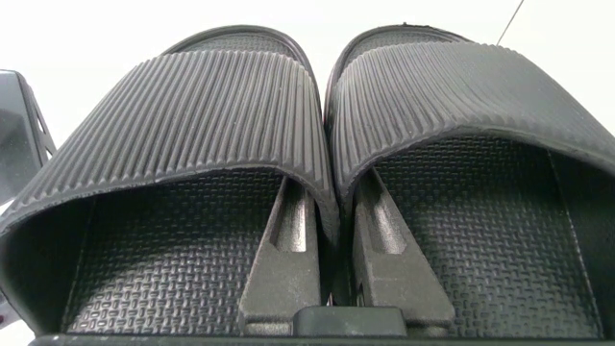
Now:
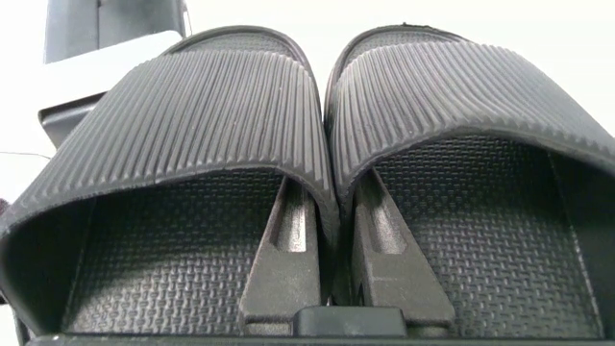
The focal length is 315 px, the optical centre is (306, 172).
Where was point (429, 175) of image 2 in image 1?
moved
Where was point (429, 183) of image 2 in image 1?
moved
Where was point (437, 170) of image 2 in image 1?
moved
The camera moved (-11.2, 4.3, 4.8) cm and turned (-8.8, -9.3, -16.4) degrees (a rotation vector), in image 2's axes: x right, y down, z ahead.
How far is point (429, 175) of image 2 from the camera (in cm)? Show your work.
In image 1: it moved, so can't triangulate
Estimated depth ≈ 11.0 cm
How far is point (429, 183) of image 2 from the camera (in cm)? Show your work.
In image 1: it moved, so can't triangulate
Estimated depth ≈ 11.0 cm
